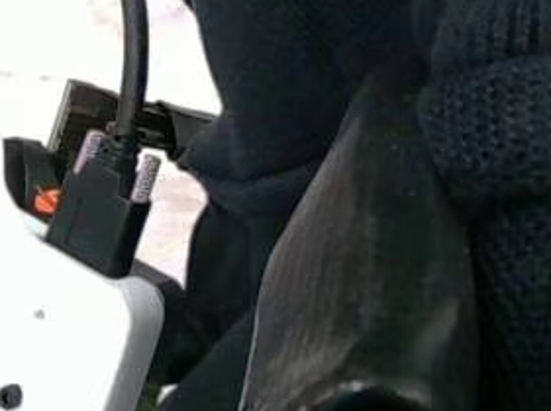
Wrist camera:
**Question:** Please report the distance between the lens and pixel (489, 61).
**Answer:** Approximately 6.1 centimeters.

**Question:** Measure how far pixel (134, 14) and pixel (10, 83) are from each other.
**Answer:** Just about 90.7 centimeters.

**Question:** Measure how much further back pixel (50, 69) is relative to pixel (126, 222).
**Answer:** Looks like 87.4 centimeters.

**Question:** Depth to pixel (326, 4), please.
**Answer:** Approximately 10.1 centimeters.

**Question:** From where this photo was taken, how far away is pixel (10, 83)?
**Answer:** Pixel (10, 83) sits about 106.3 centimeters away.

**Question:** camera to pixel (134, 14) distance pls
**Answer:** Roughly 21.5 centimeters.

